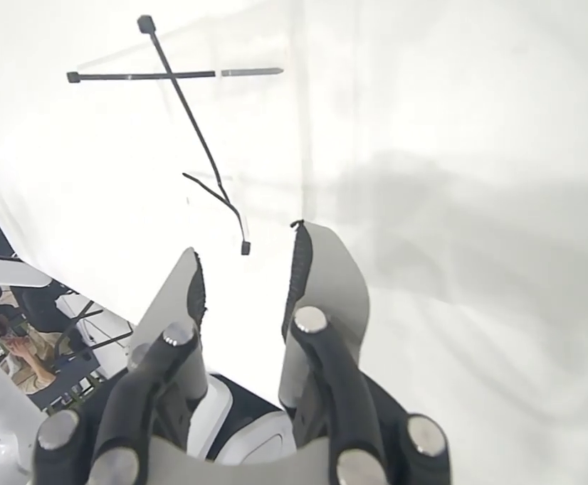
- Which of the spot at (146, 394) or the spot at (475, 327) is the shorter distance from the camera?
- the spot at (146, 394)
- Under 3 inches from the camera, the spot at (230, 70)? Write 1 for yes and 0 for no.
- 0
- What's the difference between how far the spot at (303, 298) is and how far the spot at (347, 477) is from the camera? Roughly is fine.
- about 1 inch
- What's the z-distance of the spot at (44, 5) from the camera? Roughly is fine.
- about 8 inches
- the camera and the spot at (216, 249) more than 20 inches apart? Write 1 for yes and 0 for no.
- 0
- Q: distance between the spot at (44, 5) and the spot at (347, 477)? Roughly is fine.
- about 12 inches
